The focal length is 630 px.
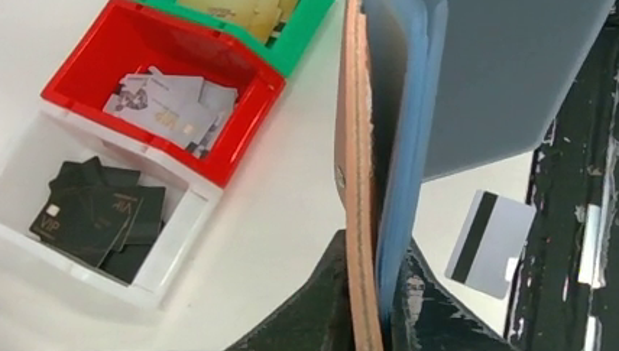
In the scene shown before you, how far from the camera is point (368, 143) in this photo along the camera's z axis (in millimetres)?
97

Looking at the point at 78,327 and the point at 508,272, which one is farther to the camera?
the point at 78,327

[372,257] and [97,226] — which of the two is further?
[97,226]

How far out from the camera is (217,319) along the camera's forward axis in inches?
21.80

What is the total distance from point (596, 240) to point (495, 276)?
0.091m

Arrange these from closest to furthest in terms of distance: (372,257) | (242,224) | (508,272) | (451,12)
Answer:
(372,257) < (451,12) < (508,272) < (242,224)

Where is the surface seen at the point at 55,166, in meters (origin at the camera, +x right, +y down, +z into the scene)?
(-0.237, -0.009, 0.619)

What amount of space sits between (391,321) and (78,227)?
21.55 inches

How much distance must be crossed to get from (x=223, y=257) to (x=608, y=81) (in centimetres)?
38.9

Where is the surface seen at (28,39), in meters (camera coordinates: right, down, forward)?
(-0.309, -0.151, 0.728)

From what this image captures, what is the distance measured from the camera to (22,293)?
0.606 m

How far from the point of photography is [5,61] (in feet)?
2.370

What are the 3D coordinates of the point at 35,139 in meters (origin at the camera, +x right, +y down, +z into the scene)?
(-0.244, -0.033, 0.593)

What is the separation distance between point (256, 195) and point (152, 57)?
19.2cm

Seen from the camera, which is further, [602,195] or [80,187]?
[80,187]

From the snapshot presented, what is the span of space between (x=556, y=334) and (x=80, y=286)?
1.376 ft

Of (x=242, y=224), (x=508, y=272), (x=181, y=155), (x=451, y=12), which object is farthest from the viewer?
(x=242, y=224)

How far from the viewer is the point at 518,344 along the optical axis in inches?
19.21

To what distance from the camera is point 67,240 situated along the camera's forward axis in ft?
1.945

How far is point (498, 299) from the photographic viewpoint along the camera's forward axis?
505 millimetres

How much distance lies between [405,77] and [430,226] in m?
0.449

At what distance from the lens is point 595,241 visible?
503 millimetres

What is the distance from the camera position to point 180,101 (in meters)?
0.625
